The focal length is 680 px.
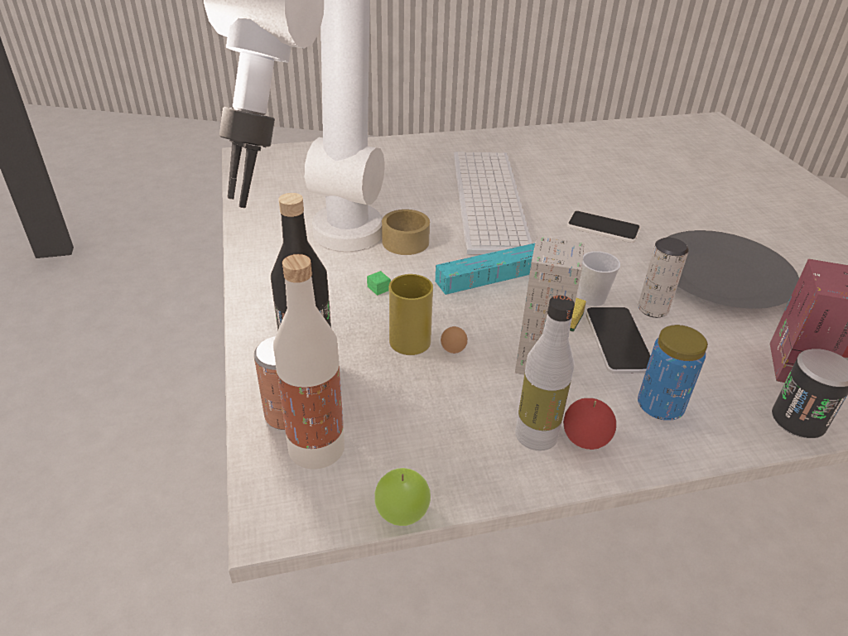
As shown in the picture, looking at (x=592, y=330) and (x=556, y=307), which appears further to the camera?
(x=592, y=330)

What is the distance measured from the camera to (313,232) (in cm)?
132.2

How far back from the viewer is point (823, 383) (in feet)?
2.915

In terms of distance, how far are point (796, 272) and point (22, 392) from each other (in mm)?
2259

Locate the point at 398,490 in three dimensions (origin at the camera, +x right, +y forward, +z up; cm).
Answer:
(-3.0, 79.0, -20.2)

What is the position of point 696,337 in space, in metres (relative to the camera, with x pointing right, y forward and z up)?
(0.371, 0.917, -0.026)

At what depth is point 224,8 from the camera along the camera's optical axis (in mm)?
847

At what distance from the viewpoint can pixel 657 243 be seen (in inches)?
43.23

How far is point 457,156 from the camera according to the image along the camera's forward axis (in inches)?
63.35

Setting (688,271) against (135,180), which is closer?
(688,271)

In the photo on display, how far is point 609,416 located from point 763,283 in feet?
1.803

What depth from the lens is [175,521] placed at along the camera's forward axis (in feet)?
6.097

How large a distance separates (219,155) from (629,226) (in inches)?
111.25

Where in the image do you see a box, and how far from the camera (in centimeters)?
[812, 316], 96.2 centimeters

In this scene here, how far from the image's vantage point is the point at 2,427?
210.5 centimetres

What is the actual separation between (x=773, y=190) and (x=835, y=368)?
2.545 ft

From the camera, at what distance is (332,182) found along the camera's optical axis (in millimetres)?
1225

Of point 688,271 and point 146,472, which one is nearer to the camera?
point 688,271
